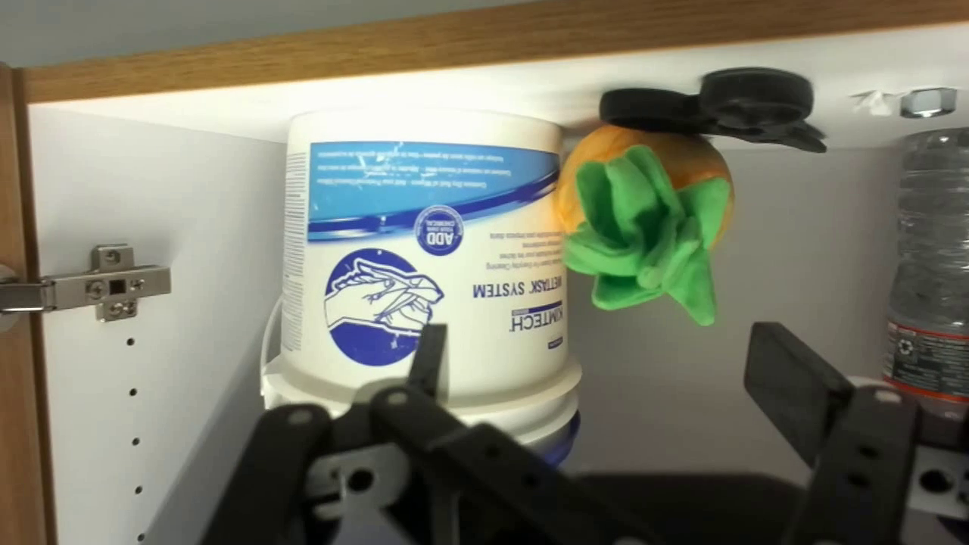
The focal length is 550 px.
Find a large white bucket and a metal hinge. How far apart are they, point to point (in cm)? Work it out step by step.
Large white bucket: at (425, 233), depth ≈ 25.8 cm
Metal hinge: at (116, 282), depth ≈ 31.4 cm
Offset in the image plane ≈ 18.3 cm
Depth offset = 31.4 - 25.8 = 5.6 cm
Total distance = √(offset in the image plane² + depth offset²) = √(18.3² + 5.6²) = 19.1 cm
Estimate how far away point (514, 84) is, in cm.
20.7
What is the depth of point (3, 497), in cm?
26.8
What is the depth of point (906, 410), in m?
0.110
